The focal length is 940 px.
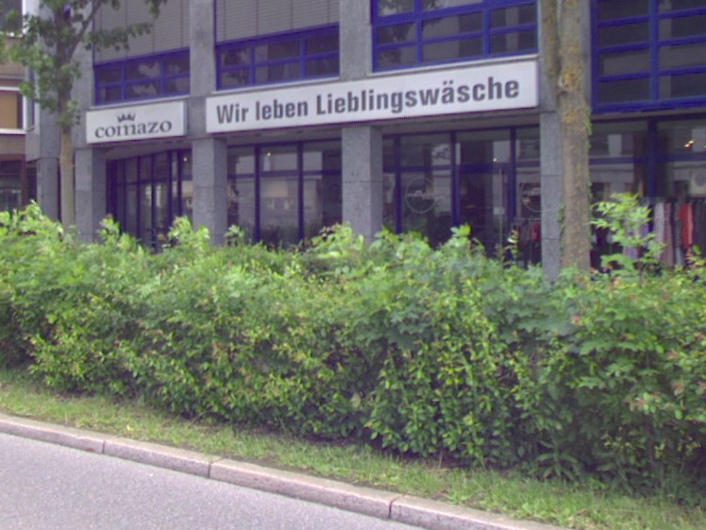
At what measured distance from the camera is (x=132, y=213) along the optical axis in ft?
89.9

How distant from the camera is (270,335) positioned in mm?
6136

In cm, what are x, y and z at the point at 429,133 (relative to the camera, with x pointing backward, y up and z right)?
(-1954, 261, 151)

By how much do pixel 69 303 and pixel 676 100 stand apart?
10.7m

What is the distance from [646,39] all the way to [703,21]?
0.82 m

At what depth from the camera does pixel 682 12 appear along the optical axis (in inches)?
589

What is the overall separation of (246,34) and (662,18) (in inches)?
303

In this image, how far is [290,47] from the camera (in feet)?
59.8

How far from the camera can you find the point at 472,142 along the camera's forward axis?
1968 centimetres

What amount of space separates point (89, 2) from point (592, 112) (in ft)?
32.9

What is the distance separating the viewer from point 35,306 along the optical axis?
24.4 feet

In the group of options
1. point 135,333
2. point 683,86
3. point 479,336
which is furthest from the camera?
point 683,86

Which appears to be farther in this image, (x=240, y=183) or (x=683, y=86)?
(x=240, y=183)

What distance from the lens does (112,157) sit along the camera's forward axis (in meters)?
25.1

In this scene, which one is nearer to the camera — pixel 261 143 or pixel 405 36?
pixel 405 36

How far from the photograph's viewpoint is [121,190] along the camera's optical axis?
27.4 m

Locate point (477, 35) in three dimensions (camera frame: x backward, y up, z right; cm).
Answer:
(-1612, 376, 204)

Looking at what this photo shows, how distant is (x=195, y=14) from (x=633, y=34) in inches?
343

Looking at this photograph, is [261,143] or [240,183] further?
[240,183]

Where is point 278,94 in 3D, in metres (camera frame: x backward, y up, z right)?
(-17.95, 3.19, -1.44)

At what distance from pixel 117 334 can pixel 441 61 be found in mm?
10500

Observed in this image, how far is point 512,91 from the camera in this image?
610 inches

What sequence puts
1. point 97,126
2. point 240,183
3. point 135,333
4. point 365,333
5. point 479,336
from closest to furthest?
point 479,336, point 365,333, point 135,333, point 97,126, point 240,183
